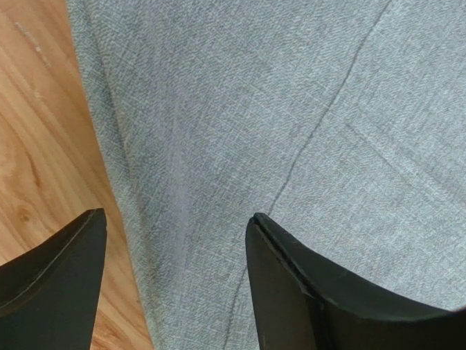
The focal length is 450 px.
Is the napkin at (362, 80) on the gripper's line, within 3 centimetres? Return a boolean. Answer: false
Question for the scene: gripper goes 3.5 centimetres ahead in its facing direction — is the napkin at (362, 80) still beyond it? Return a boolean. Answer: true
